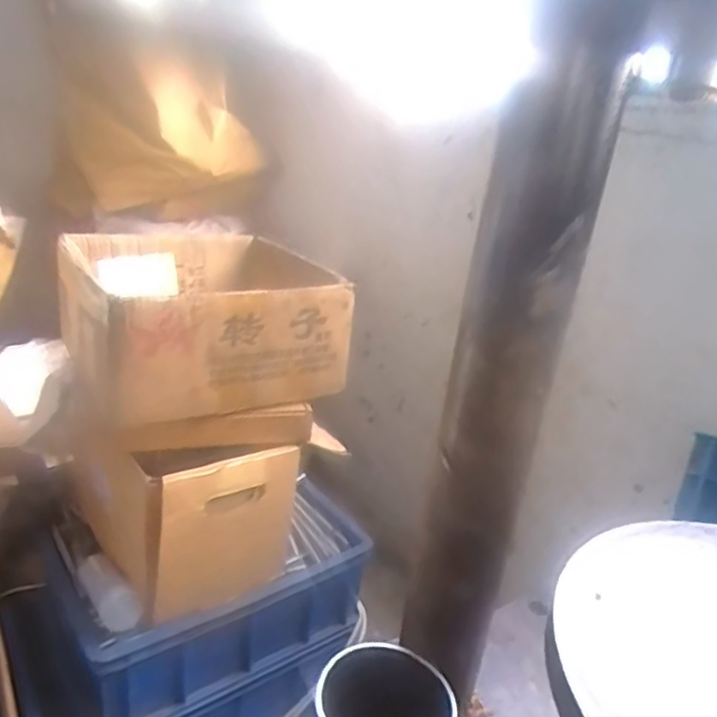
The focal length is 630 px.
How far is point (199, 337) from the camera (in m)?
0.731
